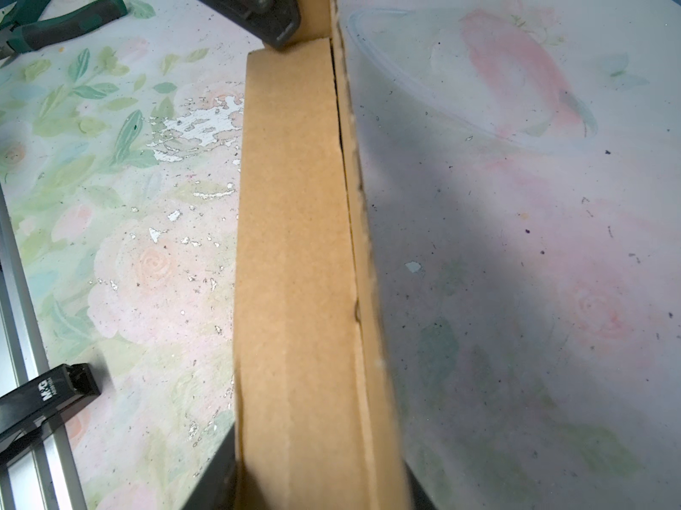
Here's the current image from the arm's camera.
<question>What lateral and vertical jog brings the TCP onto the line toward the box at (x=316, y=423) (centimeters)?</question>
<answer>right: 0.4 / up: 2.4</answer>
<question>From this vantage point, how far off is the box (centimeters)? Number only.</question>
<answer>7.0</answer>
